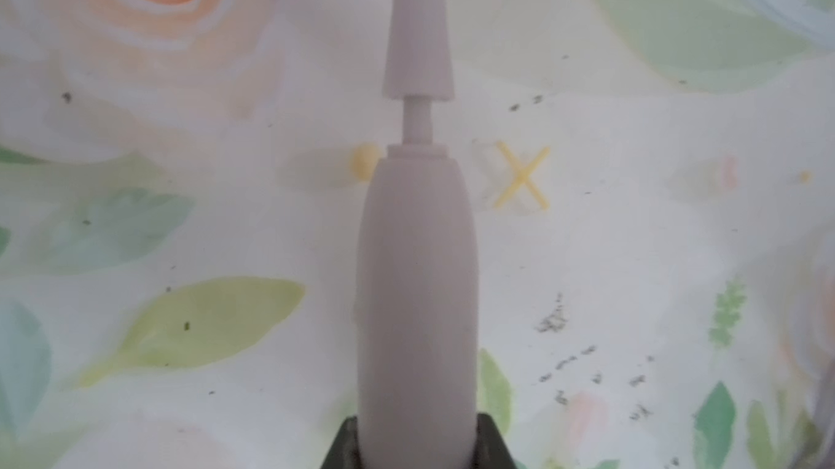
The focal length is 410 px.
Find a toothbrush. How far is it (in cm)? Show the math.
Location: (439, 385)
Edges: (362, 220), (472, 220)
Apparent size = 472 - 362 = 110 px
True size ≈ 2.2 cm
Distance from the camera = focal length · true size / apparent size = 410 · 2.2 / 110 = 8.2 cm
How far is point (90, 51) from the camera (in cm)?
11.8
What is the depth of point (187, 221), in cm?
12.9
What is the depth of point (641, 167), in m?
0.189
